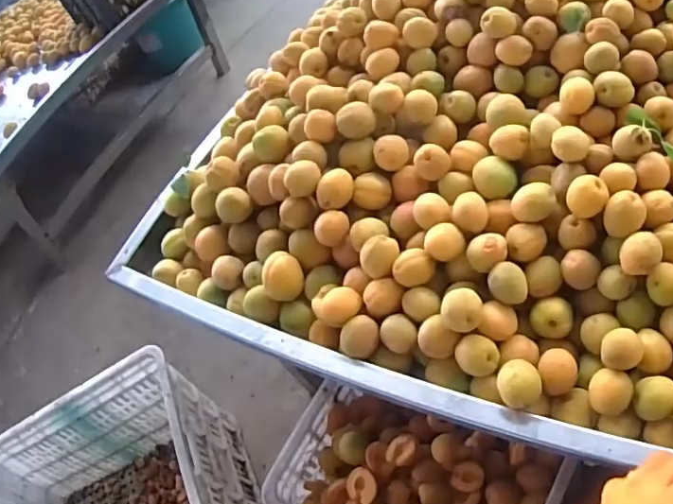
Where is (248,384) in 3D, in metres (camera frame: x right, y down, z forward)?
(-0.186, 0.254, 1.130)

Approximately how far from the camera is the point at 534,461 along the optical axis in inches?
26.20

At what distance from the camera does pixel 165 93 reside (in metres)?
1.746

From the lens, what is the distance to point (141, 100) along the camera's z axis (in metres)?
1.786

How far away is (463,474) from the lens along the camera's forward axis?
2.208ft

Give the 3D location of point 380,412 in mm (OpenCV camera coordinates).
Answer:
(54, 223, 795)

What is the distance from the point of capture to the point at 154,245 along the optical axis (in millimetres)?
820

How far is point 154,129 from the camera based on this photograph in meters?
1.708

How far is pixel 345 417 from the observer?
79.2 centimetres

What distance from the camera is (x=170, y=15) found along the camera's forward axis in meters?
1.894

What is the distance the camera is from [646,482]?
206 millimetres
